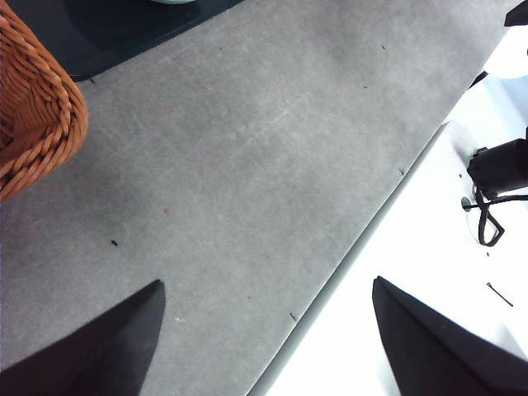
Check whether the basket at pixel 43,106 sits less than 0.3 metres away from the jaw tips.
Yes.
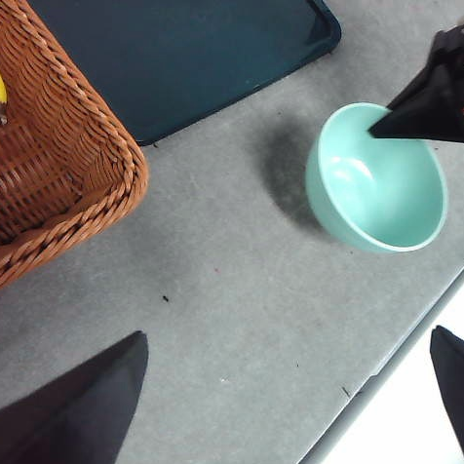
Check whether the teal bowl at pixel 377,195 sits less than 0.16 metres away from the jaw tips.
No.
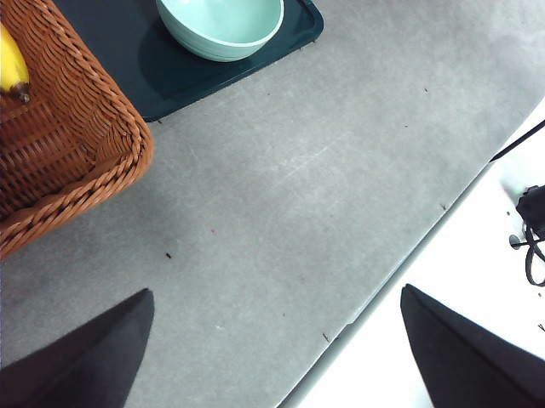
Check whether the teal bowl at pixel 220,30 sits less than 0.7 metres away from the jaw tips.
Yes.
